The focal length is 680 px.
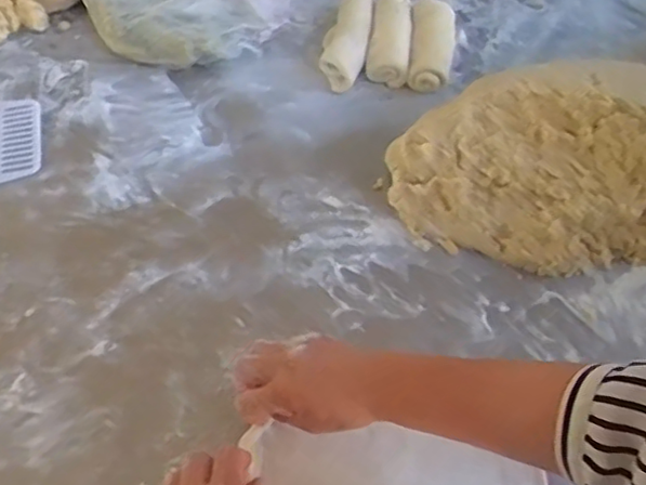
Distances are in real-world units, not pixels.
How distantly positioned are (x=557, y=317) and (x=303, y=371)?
30.3 centimetres

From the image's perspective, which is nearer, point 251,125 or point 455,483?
point 455,483

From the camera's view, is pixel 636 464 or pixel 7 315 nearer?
pixel 636 464

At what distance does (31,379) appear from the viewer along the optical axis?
0.671 meters

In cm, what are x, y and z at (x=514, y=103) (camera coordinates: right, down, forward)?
(21.4, -15.5, 75.2)

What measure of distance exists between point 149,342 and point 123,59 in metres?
0.437

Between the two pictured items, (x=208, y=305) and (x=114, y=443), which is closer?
(x=114, y=443)

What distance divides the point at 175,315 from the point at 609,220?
1.536 ft

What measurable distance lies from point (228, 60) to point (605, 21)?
1.791 ft

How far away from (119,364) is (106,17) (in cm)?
51.4

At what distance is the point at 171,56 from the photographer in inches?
36.05

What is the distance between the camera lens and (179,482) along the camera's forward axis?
1.755 ft

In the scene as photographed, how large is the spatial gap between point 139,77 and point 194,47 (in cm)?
8.5

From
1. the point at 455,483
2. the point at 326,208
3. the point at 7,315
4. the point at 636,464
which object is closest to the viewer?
the point at 636,464

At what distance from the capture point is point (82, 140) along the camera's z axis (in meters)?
0.865

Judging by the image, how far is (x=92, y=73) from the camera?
0.931 metres

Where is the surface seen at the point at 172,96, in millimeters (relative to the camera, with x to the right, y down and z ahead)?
(-193, -187, 888)

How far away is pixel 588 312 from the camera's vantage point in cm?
70.4

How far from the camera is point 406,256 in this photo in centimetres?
75.1

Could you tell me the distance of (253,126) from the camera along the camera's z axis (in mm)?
858

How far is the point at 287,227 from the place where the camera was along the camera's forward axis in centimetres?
78.5

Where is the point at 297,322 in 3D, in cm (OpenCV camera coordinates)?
(-2.7, 8.2, 70.7)

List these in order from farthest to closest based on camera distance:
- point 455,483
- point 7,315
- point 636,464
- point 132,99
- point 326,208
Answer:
point 132,99 → point 326,208 → point 7,315 → point 455,483 → point 636,464
